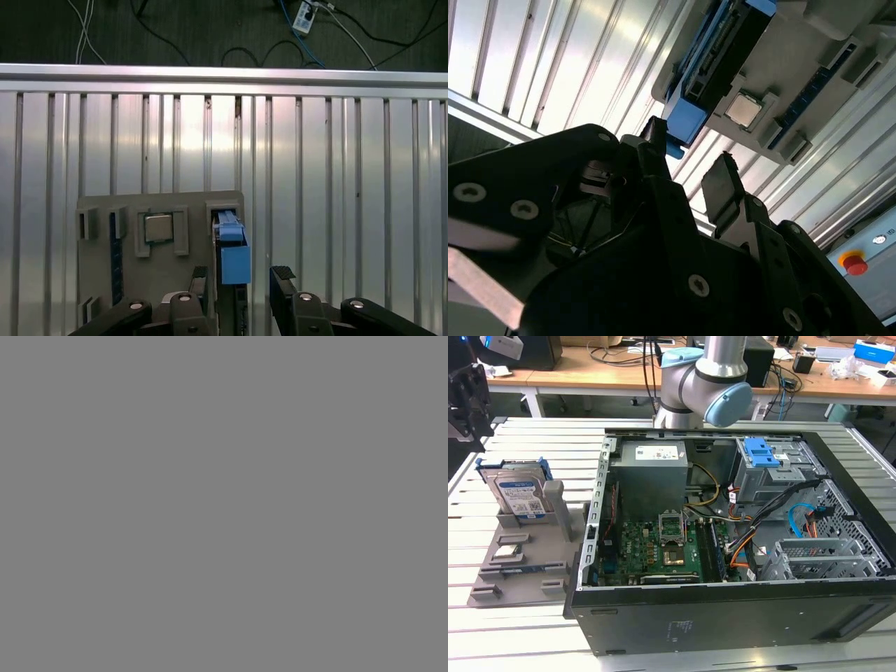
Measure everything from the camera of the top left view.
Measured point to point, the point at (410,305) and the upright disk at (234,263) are 0.31 m apart.
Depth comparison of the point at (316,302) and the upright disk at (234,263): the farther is the upright disk at (234,263).
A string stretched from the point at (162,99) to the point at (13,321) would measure 0.34 m.
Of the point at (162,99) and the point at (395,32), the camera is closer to the point at (162,99).
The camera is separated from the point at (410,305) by 0.36 m.
